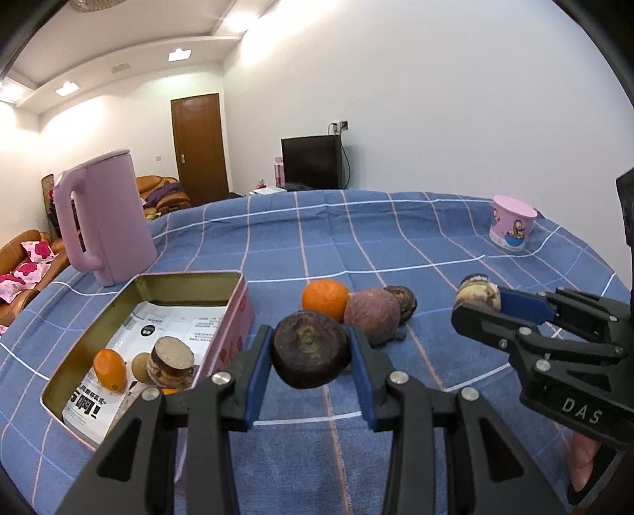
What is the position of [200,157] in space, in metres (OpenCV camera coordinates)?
(-1.935, -1.997, 3.619)

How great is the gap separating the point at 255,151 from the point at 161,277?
3.171 meters

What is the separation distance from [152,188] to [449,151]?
3759mm

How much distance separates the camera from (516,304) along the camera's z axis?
0.115m

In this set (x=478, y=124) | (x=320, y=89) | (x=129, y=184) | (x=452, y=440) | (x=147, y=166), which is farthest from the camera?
(x=147, y=166)

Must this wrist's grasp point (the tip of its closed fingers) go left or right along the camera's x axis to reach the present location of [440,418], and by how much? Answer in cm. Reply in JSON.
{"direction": "right", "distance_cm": 4.4}

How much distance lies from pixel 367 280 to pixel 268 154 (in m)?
2.811

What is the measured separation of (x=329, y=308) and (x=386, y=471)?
144 mm

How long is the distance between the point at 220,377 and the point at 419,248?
0.359 metres

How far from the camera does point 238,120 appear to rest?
3.085 m

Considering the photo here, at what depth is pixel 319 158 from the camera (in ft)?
5.485

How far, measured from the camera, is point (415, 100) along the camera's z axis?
3.272ft

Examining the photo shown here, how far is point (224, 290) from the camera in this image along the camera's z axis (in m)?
0.243

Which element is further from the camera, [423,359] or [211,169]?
[211,169]

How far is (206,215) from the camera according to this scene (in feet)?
1.396

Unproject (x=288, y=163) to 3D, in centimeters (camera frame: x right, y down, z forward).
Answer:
(-19.3, -96.5, 202.3)

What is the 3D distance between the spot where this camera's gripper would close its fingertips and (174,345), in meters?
0.113

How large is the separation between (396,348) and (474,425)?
0.151 m

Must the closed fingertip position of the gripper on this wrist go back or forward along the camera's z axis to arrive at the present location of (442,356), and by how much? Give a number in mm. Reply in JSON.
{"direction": "forward", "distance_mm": 49}

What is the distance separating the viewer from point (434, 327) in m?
0.211

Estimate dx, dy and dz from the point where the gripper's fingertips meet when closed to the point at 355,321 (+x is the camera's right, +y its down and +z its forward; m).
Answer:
(0.036, 0.006, 0.056)

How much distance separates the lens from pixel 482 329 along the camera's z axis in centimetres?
10.1

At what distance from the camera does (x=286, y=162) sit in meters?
2.045

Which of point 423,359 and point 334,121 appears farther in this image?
point 334,121

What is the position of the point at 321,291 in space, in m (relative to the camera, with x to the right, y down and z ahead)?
(0.010, 0.019, 0.220)

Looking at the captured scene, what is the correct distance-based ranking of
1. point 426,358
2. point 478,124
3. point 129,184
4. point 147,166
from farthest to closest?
1. point 147,166
2. point 478,124
3. point 129,184
4. point 426,358
